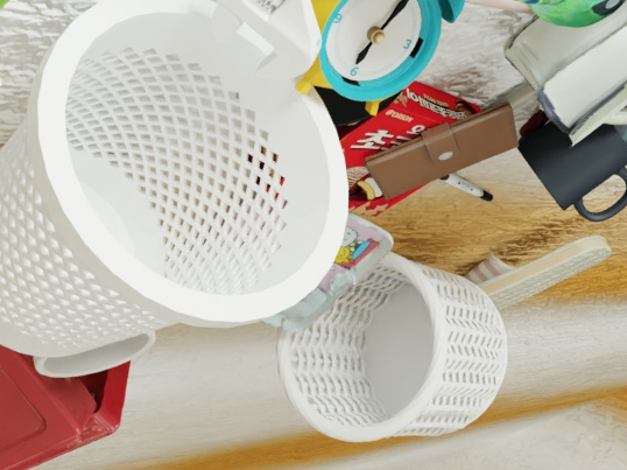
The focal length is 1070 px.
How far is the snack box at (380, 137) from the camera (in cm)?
85.9
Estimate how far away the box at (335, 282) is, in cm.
97.1
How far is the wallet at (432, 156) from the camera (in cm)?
85.3
